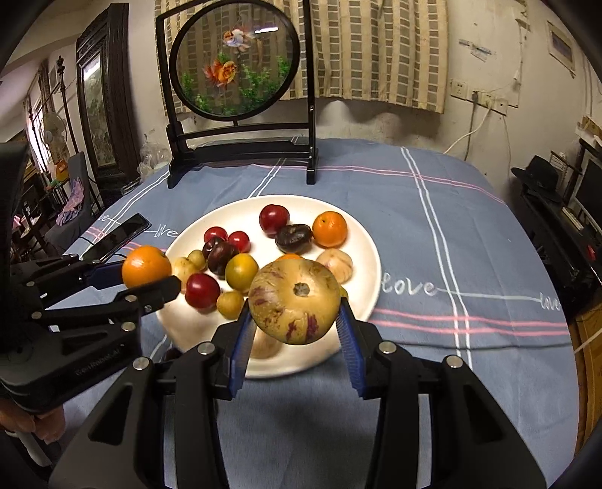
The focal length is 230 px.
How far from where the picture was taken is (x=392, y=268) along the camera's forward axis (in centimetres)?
25.9

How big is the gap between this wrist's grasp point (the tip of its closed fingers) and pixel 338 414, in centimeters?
10.8

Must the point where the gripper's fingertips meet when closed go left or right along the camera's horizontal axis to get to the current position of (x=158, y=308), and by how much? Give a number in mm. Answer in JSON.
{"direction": "left", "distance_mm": 87}

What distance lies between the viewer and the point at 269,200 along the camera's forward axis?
1.103ft

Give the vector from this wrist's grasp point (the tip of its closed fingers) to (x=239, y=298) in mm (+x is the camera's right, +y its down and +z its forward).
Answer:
(-59, 15, 90)

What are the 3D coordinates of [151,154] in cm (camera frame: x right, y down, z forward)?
(-98.6, -61.1, 124.0)

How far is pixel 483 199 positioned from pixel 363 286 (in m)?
0.36

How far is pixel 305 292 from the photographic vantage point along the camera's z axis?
100 millimetres

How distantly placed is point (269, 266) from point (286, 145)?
0.43m

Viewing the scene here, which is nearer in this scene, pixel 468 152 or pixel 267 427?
pixel 267 427

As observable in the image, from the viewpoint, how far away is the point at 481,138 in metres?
0.77

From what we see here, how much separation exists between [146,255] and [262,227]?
0.18m

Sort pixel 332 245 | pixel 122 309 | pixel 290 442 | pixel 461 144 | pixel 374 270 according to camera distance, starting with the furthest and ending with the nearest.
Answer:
1. pixel 461 144
2. pixel 332 245
3. pixel 374 270
4. pixel 290 442
5. pixel 122 309

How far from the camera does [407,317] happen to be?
8.25 inches

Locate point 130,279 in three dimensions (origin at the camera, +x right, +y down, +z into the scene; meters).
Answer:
(-0.114, 0.023, 0.127)

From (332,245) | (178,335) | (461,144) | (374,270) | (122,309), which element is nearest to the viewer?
(122,309)

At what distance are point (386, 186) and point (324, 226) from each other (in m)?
0.20

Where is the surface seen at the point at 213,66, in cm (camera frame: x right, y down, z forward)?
(-18.0, -38.2, 35.8)

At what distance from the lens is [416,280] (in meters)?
0.24

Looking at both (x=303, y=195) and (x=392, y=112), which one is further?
(x=392, y=112)

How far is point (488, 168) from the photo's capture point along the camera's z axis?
84.1cm

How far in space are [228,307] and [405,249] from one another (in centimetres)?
22.4

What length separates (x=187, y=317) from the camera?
22.0 cm

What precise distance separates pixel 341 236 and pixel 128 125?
63.32 inches

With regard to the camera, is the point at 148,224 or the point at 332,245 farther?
the point at 148,224

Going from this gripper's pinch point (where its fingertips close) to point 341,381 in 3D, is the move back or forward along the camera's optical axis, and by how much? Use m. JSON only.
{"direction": "forward", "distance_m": 0.043}

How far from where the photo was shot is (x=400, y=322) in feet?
0.68
